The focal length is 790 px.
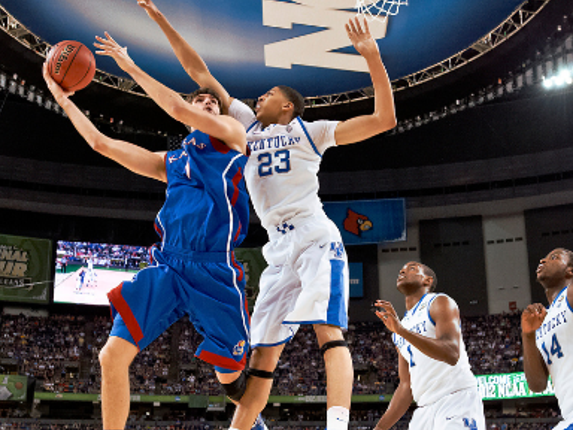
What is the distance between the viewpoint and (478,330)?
3536 centimetres

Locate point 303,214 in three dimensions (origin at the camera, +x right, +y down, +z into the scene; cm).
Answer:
(11, 0, 520)

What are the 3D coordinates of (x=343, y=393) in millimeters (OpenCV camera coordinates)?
(376, 1168, 5055)

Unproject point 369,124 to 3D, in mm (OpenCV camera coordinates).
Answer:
(526, -565, 5081)

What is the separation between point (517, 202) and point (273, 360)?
108 feet

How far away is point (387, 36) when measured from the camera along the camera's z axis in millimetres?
17976

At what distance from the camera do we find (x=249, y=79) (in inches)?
774

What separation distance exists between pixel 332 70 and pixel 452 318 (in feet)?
44.8

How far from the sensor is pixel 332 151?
35682mm

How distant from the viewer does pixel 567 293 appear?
227 inches

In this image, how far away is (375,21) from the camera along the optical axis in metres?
16.8

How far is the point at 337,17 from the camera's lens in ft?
54.3

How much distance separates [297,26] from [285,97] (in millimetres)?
12063

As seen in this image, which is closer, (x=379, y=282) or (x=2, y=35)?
(x=2, y=35)

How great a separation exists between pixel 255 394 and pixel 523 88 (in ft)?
98.5

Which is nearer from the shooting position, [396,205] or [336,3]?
[336,3]

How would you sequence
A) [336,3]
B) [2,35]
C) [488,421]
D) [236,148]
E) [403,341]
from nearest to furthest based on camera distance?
[236,148], [403,341], [336,3], [2,35], [488,421]

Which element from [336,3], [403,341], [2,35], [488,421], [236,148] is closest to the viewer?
[236,148]

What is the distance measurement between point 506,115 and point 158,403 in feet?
65.8

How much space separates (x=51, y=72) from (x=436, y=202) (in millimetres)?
32635

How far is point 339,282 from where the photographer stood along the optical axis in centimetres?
507

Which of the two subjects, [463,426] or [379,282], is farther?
[379,282]

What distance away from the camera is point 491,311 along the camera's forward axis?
3620cm
